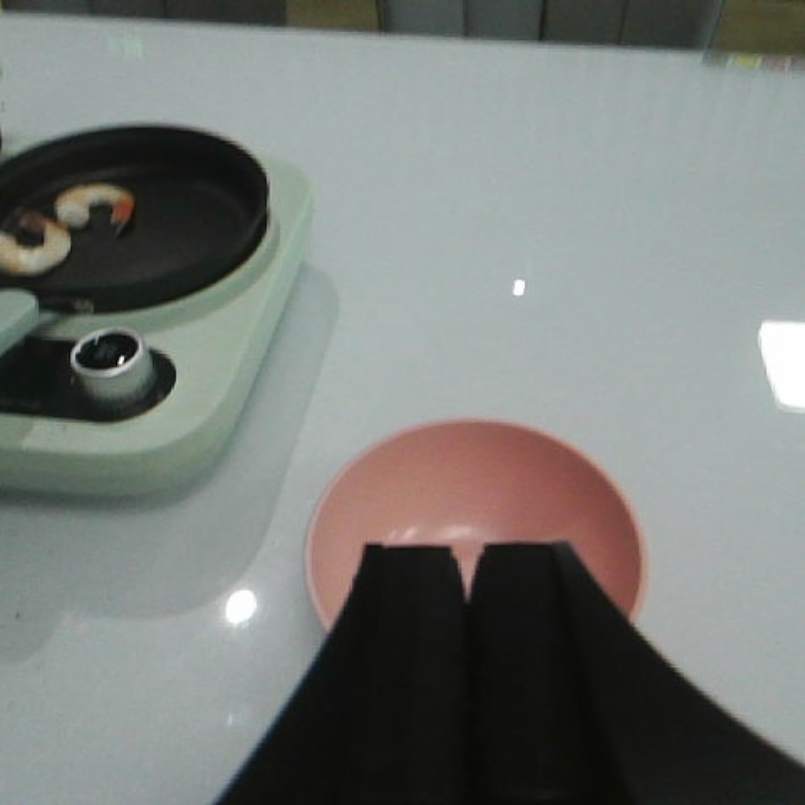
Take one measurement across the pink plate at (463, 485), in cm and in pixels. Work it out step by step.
Real span ≈ 13.4 cm
Opposite edges: (311, 527), (633, 515)
Apparent span = √((633 − 311)² + (527 − 515)²) = 322 px
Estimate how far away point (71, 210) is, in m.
0.486
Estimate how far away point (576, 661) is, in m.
0.086
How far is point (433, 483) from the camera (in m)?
0.383
